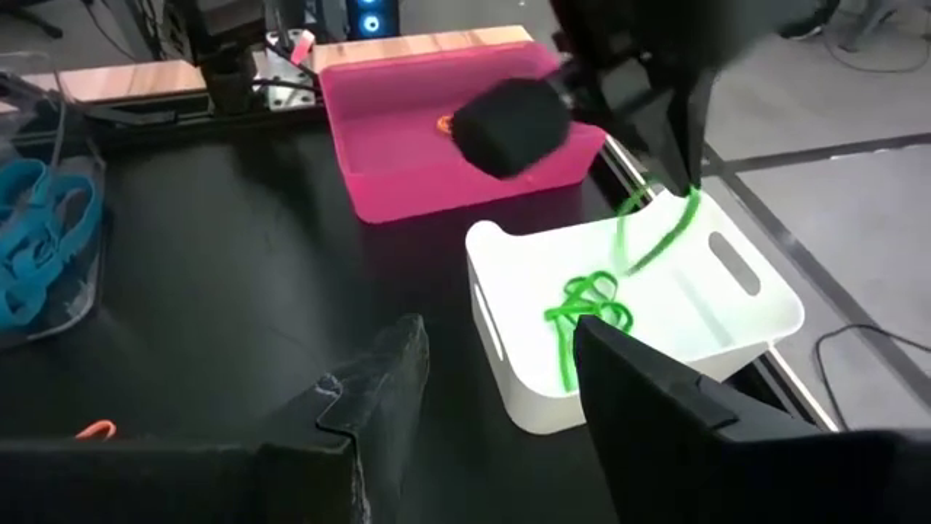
Query: Can you tell me whether the pink basket at column 409, row 175 is within 500 millimetres of the gripper's fingertips in a straight line? Return JSON.
Result: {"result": true}
Query: In comparison with the white basket at column 709, row 319, is the pink basket at column 409, row 175 positioned left or right in the photo? Return JSON.
Result: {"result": "left"}
Query: Image-space vertical direction needed to move the pink basket at column 409, row 175 onto the white basket at column 709, row 319: up or down? Return JSON.
Result: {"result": "down"}
Query: Does forward motion of 100 millimetres put the gripper's fingertips on the far side of the point level with the white basket at column 709, row 319? Return JSON.
Result: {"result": false}
